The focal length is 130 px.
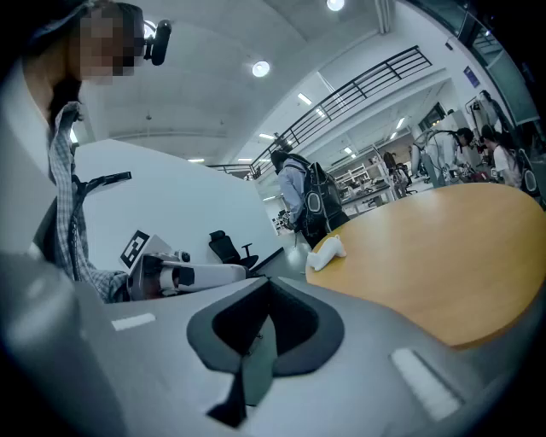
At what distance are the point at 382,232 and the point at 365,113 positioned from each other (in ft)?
11.123

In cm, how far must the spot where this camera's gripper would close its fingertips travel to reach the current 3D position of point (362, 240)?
53.3

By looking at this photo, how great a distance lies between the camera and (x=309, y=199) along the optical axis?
977 mm

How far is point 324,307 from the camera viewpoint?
0.061 m

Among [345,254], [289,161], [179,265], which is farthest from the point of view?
[289,161]

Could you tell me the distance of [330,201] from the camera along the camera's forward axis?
0.981m

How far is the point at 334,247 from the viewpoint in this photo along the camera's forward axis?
1.458 ft

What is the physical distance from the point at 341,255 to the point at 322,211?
0.534 metres

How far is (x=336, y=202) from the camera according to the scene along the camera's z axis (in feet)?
3.279

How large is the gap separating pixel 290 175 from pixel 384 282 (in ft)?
3.091

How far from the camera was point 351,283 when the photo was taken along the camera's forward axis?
29.4 cm

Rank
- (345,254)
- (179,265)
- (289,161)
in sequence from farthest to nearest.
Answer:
(289,161) → (345,254) → (179,265)

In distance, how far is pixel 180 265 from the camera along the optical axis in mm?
125

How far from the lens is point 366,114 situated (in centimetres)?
210.9

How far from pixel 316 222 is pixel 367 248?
23.27 inches

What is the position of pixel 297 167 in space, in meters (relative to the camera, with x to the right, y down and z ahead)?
(0.197, -0.406, 1.030)

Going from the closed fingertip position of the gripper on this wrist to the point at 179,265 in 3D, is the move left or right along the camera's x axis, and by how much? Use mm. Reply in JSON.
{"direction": "left", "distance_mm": 103}

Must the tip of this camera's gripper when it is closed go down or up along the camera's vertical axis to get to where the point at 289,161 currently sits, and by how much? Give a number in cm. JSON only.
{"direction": "up", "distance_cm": 52.9}

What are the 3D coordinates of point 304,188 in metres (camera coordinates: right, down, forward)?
(0.248, -0.224, 0.997)

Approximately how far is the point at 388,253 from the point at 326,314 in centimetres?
41.0

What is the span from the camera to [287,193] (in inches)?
40.78

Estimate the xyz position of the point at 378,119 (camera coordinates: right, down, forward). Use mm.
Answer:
(2598, -2418, 2210)

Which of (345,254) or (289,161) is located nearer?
(345,254)

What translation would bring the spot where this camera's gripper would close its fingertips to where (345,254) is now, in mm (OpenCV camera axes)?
(279, 92, 333)

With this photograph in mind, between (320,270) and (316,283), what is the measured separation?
0.070 m

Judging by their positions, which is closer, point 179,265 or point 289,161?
point 179,265
